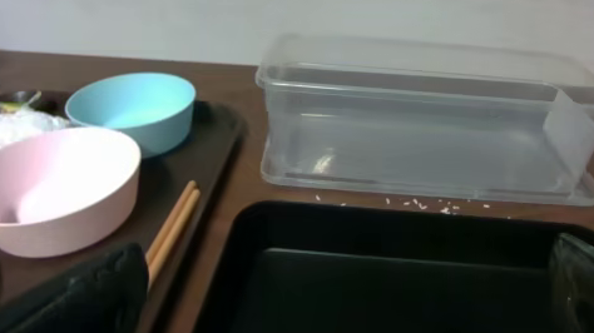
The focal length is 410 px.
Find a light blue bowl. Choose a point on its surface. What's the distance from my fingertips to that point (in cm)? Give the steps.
Where the fingertips would meet: at (337, 274), depth ≈ 9.5 cm
Light blue bowl: at (137, 103), depth ≈ 45.1 cm
Ahead = object depth − fingertip depth = 45.1 − 9.5 = 35.6 cm
Right of the fingertips ≈ -22.4 cm
Down from the fingertips ≈ -5.9 cm
Straight-line distance = √(ahead² + right² + down²) = √(35.6² + (-22.4)² + (-5.9)²) = 42.5 cm
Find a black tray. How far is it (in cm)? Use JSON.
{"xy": [343, 278], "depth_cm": 29.3}
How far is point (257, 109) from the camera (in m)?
0.502
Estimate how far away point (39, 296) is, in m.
0.068
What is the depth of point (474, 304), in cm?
28.0
